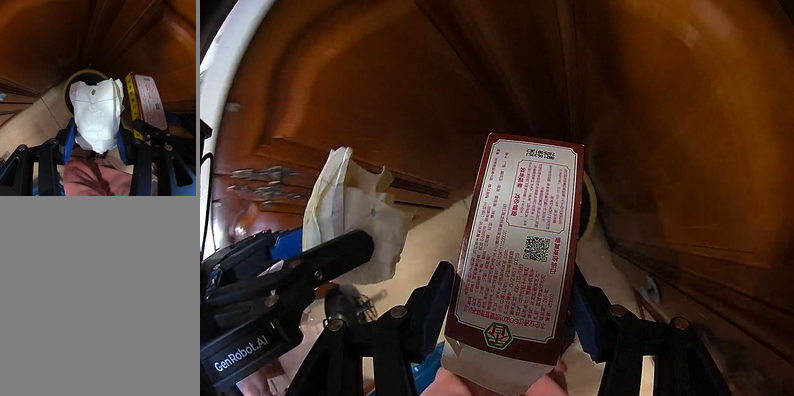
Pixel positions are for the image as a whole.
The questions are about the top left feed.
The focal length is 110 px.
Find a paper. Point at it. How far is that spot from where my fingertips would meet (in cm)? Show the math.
Where the fingertips would meet: pixel (95, 120), depth ≈ 13.1 cm
Paper: pixel (96, 110), depth ≈ 10.3 cm
Forward = object depth - fingertip depth = 10.3 - 13.1 = -2.8 cm
Right of the fingertips ≈ 0.1 cm
Down from the fingertips ≈ -1.7 cm
Total distance = √(forward² + right² + down²) = √((-2.8)² + 0.1² + (-1.7)²) = 3.3 cm
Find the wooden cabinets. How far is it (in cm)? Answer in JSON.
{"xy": [27, 32], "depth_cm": 11.8}
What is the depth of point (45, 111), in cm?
65.4
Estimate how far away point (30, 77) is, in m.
0.273
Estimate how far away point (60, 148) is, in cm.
6.9
